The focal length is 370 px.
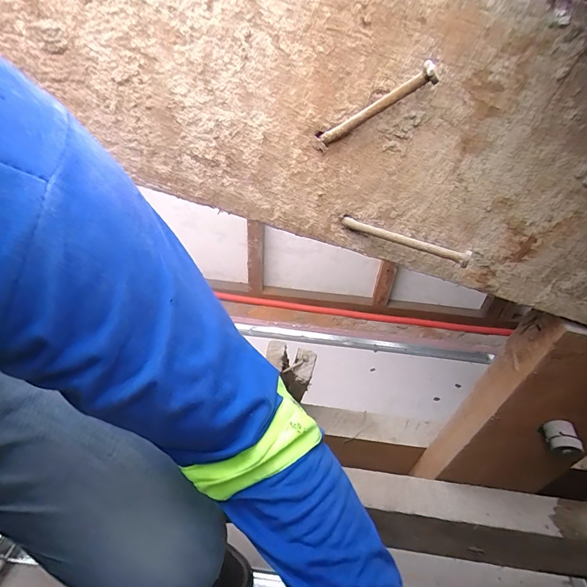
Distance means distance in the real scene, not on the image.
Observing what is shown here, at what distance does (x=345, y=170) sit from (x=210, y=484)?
22.6cm

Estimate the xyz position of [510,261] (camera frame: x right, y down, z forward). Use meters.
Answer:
(0.137, -0.020, 0.232)

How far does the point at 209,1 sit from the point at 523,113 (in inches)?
6.14

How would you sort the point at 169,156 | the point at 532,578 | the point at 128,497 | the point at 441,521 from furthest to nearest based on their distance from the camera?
the point at 532,578 → the point at 441,521 → the point at 128,497 → the point at 169,156

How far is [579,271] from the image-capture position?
0.232m

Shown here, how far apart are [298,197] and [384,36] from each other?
0.087 metres

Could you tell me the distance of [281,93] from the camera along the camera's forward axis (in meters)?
0.183

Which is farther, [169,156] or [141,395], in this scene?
[169,156]

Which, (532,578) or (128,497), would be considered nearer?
(128,497)

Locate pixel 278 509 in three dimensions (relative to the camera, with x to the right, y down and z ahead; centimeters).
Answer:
(-1.0, 15.1, 25.7)

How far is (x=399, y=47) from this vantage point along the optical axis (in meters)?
0.169

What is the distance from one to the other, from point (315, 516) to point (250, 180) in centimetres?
23.0

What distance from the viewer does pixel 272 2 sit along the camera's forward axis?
0.163 metres

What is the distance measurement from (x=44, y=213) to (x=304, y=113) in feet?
0.416

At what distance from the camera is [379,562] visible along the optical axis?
26.5 centimetres

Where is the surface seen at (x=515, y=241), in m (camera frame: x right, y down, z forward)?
(0.135, -0.032, 0.223)

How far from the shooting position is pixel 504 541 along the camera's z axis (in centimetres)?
42.7

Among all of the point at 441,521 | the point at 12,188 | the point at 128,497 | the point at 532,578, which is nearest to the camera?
the point at 12,188

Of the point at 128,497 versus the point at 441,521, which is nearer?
the point at 128,497

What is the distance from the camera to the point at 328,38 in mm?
165

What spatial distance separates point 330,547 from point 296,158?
254mm

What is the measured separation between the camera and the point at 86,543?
28.1 centimetres

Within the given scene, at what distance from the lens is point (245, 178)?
214 millimetres
